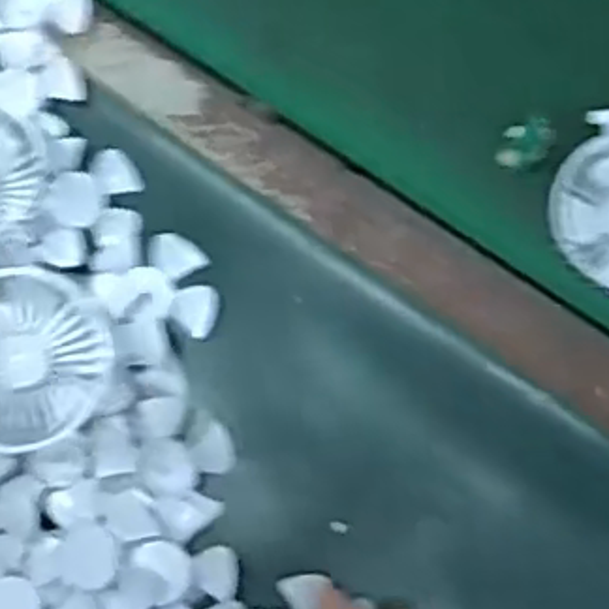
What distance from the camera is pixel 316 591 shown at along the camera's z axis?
59.3cm

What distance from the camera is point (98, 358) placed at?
1.966ft

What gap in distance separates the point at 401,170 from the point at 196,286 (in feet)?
0.472

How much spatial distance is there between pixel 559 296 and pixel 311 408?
0.513 ft

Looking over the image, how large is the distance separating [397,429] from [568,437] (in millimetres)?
91

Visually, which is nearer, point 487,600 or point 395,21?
point 487,600

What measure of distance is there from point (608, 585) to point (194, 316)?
25.9 cm

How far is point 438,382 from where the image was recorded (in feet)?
2.042

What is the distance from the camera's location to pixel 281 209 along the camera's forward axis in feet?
2.121

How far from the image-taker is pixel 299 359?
63.0 cm

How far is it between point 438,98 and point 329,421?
0.205 meters

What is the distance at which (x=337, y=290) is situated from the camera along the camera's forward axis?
24.76 inches

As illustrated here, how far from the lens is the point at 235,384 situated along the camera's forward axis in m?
0.628

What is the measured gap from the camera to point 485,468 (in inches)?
24.12

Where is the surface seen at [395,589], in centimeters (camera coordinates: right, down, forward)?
(4.7, 14.8, 59.4)

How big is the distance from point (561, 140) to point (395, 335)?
0.481 ft

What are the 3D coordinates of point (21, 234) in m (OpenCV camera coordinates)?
(-0.160, -0.040, 0.622)

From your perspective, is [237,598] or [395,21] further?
[395,21]

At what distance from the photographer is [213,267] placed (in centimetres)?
63.3

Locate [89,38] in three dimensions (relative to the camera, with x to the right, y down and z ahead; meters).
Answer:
(-0.132, -0.163, 0.669)
